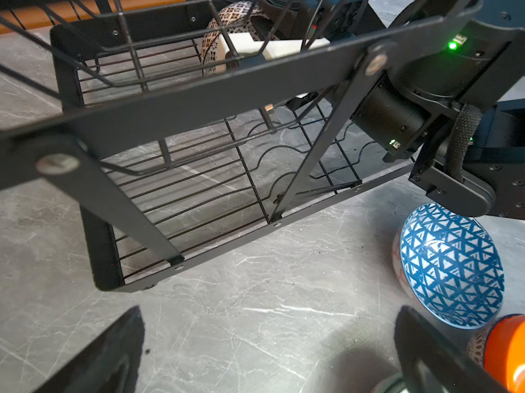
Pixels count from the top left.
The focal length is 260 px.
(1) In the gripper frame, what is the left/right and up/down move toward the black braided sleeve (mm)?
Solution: 134 millimeters to the right and 29 millimeters up.
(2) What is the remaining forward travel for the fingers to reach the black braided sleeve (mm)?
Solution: 110 millimeters.
